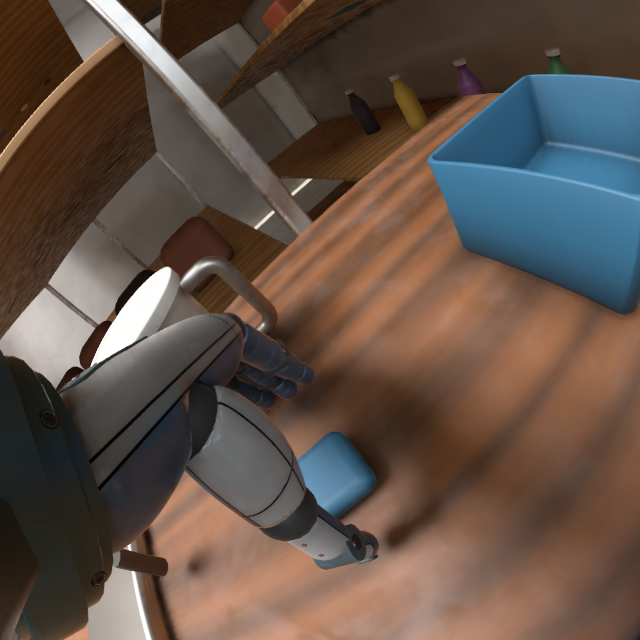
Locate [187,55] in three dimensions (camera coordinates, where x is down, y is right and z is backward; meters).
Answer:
(-2.456, -1.230, -1.992)

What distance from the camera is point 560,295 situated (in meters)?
0.151

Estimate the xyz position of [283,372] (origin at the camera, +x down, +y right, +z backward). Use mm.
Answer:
(29, -20, -171)

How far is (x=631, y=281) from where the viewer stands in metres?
0.098

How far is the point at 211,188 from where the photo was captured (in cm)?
270.7

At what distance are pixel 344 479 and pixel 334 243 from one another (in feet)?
0.811

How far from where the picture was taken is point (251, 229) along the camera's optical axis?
109.6 cm

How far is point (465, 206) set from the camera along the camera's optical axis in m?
0.175

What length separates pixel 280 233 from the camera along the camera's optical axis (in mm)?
2570

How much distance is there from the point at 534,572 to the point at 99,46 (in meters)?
3.626

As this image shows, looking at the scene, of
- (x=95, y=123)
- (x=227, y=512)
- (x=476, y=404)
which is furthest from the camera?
(x=95, y=123)

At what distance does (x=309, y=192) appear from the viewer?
2.817 meters

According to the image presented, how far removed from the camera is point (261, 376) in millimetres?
186

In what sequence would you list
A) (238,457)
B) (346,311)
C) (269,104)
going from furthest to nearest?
1. (269,104)
2. (346,311)
3. (238,457)

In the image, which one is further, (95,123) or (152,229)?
(152,229)

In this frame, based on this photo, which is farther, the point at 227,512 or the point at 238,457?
the point at 227,512

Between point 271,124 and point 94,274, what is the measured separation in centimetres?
227.9

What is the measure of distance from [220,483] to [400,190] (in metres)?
0.336

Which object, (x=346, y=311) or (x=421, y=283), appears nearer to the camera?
(x=421, y=283)

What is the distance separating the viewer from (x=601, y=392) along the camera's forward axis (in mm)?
109

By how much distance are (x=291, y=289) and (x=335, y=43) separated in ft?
5.561

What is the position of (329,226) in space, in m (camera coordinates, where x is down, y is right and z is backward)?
(-0.112, 0.011, -0.363)

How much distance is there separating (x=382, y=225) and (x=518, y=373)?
0.672ft
